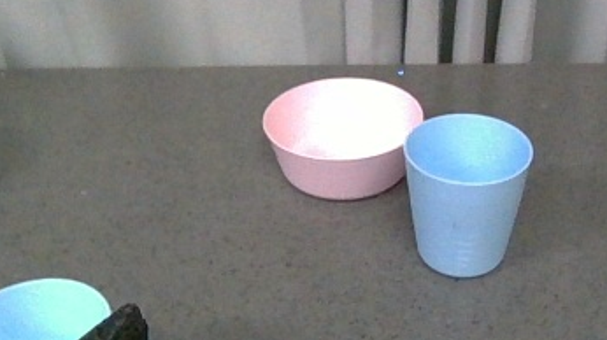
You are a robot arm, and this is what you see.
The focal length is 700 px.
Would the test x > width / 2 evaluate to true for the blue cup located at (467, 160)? yes
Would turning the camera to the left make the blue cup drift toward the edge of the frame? yes
